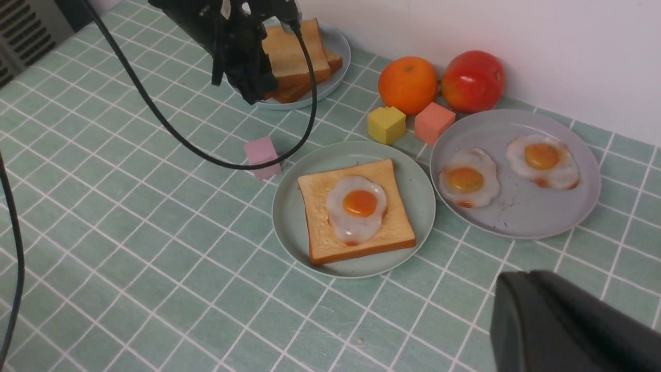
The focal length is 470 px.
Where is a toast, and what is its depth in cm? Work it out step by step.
Location: (393, 238)
Edge pixels: (306, 221), (402, 202)
Apparent size = √((402 − 306)² + (221 − 202)²) = 98 px
Physical size ≈ 11.0 cm
Distance = focal length × physical size / apparent size = 470 × 11.0 / 98 = 52.8 cm
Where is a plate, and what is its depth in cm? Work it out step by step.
Location: (352, 153)
Edge pixels: (274, 225), (433, 193)
Apparent size = √((433 − 274)² + (225 − 193)²) = 162 px
Physical size ≈ 18.7 cm
Distance = focal length × physical size / apparent size = 470 × 18.7 / 162 = 54.3 cm
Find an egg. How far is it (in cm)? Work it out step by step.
Location: (469, 185)
Edge pixels: (450, 160), (491, 201)
Apparent size = √((491 − 450)² + (201 − 160)²) = 58 px
Physical size ≈ 7.1 cm
Distance = focal length × physical size / apparent size = 470 × 7.1 / 58 = 57.5 cm
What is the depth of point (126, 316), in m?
0.515
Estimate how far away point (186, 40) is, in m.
0.809
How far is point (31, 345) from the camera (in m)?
0.508
